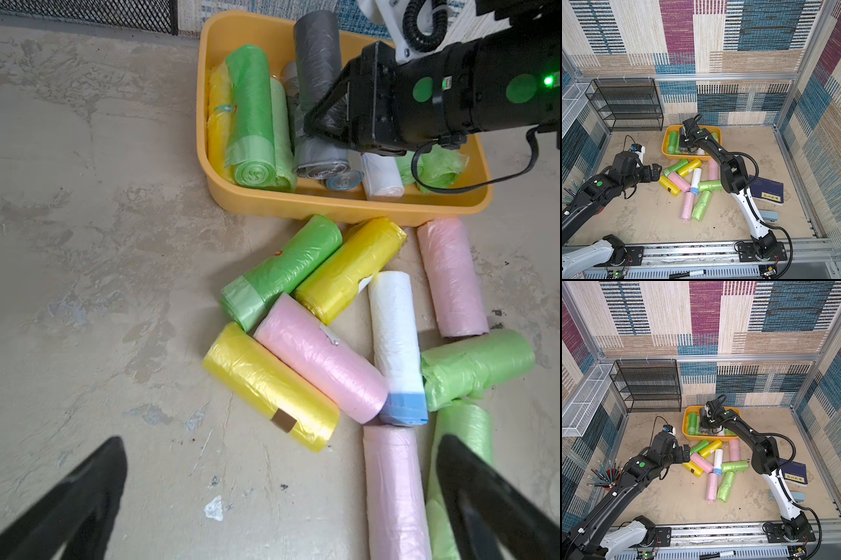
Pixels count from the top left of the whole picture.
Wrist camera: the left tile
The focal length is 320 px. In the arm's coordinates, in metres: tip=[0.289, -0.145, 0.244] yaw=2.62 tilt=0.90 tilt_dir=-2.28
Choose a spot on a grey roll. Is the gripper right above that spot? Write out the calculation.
Grey roll: at (318, 48)
Where the gripper would land: (227, 424)
Gap right in the image: about 0.063 m
Gap up in the image: about 0.338 m
Image right, in the arm's axes = (cos(yaw), sin(yaw)) = (cos(2.62), sin(2.62)) = (-0.867, 0.498)
Image up, in the arm's axes = (-sin(yaw), cos(yaw)) = (-0.498, -0.867)
Move = gap right * image right + gap up * image up = 0.063 * (-0.867, 0.498) + 0.338 * (-0.498, -0.867) = (-0.223, -0.262) m
New position = tip + move = (0.289, -0.145) + (-0.223, -0.262) = (0.066, -0.407) m
Distance to move = sqrt((-0.223)^2 + (-0.262)^2) = 0.344 m
Lined up (within 0.02 m)? 0.344 >= 0.02, so no
